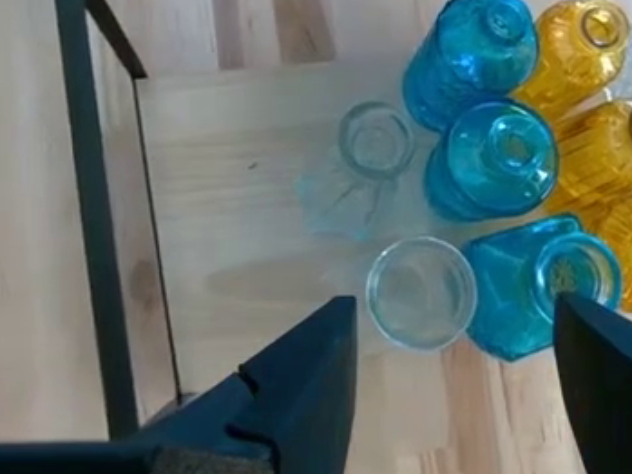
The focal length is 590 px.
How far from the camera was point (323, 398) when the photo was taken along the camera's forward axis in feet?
0.25

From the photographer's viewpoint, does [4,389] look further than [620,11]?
Yes

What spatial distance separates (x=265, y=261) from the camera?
1.239 feet

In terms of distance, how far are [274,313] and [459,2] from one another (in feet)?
0.70

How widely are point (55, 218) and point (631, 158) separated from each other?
0.36 meters

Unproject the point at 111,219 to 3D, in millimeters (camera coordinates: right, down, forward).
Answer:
(-78, -7, 240)

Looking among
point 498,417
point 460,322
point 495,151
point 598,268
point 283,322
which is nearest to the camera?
point 460,322

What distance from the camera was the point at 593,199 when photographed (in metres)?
0.34

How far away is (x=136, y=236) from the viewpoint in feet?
1.36

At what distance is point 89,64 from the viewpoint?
0.805 feet

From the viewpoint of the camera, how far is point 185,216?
377 millimetres

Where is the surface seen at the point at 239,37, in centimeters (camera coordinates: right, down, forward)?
(-5.5, -14.8, 44.2)

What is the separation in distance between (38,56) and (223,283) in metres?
0.21

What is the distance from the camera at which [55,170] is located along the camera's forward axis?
41.8cm

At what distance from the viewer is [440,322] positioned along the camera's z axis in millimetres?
241

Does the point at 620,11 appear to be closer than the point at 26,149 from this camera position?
Yes

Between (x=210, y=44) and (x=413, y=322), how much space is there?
0.946 feet

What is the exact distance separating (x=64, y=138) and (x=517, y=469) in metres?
0.40

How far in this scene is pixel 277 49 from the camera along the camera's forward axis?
1.453 ft

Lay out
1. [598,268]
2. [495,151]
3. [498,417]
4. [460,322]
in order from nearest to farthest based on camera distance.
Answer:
1. [460,322]
2. [598,268]
3. [495,151]
4. [498,417]

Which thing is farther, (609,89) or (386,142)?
(609,89)

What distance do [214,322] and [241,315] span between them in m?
0.02

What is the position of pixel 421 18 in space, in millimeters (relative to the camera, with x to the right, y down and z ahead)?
(84, -174, 457)
